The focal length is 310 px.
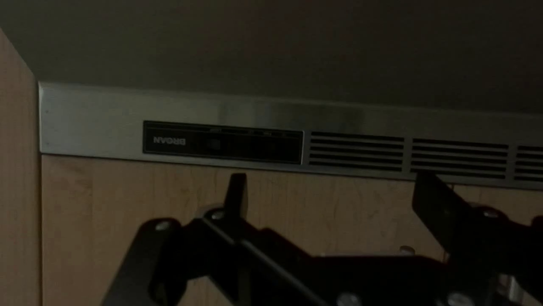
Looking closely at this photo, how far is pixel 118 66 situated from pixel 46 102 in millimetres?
96

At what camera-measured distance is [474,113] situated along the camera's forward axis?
0.264 metres

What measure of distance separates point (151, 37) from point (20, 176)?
0.206 m

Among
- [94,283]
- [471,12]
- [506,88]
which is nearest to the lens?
[471,12]

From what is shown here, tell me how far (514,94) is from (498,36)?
82 mm

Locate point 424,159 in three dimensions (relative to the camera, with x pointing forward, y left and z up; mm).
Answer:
(271, -131, -5)

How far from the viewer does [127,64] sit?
237 millimetres

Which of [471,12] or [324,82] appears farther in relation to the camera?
[324,82]

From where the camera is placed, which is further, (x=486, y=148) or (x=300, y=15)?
(x=486, y=148)

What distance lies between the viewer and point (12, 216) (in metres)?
0.296

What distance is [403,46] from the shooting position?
0.620ft

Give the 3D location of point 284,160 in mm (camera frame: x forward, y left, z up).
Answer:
(277, -10, -7)

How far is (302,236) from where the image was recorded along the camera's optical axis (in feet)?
0.939

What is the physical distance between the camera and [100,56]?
0.227 meters

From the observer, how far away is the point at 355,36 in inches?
7.25

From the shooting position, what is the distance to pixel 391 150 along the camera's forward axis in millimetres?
271

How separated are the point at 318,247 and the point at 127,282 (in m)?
0.226
